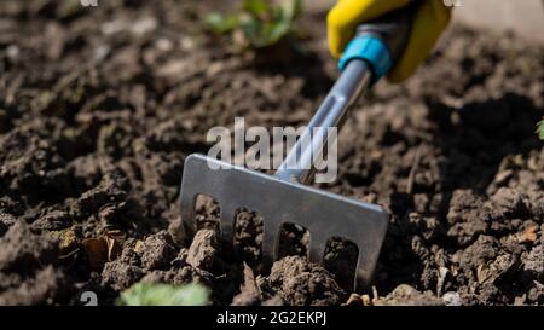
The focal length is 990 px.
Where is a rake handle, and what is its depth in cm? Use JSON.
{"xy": [348, 86], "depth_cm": 49.8}
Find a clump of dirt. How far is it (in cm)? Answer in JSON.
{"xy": [301, 283], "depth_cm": 42.3}
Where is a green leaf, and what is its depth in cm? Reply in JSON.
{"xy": [165, 295], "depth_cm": 40.6}
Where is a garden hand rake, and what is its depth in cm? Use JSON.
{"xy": [301, 167], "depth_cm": 44.8}
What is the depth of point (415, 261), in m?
0.455
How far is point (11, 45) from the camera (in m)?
0.639
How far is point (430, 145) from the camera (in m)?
0.545
